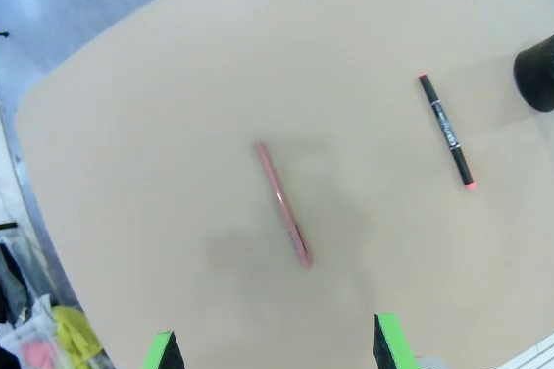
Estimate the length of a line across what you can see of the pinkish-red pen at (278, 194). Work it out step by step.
Actual size ≈ 14.4 cm
Endpoints: (257, 143), (309, 267)
Size in pixels = √((309 - 257)² + (267 - 143)²) = 134 px
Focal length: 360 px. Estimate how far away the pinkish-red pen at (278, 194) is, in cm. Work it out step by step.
Distance = focal length · actual size / size in pixels = 360 · 14.4 / 134 = 38.7 cm
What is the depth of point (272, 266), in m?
0.39
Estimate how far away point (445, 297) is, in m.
0.38
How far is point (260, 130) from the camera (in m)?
0.37
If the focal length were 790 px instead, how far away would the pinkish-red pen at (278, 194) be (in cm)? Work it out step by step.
Distance = focal length · actual size / size in pixels = 790 · 14.4 / 134 = 84.9 cm
